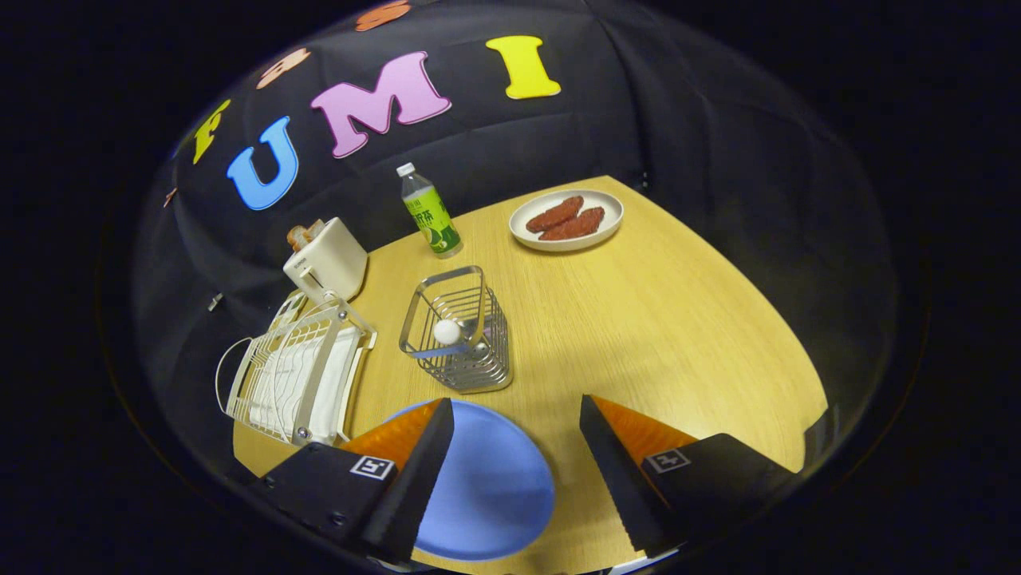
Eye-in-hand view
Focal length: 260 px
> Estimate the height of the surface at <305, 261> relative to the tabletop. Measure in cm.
Its height is 15.1cm.
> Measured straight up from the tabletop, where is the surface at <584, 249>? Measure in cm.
Its height is 0.0cm.
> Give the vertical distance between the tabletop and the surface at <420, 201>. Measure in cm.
Its height is 13.5cm.
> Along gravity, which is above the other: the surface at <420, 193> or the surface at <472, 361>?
The surface at <420, 193> is higher.
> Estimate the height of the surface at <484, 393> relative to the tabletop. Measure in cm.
It's 0.0cm up.
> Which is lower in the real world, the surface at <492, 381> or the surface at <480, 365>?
The surface at <492, 381> is lower.
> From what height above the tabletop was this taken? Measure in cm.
It's 24.0cm up.
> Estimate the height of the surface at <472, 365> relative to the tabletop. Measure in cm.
It's 4.1cm up.
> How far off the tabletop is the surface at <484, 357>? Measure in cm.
Its height is 4.6cm.
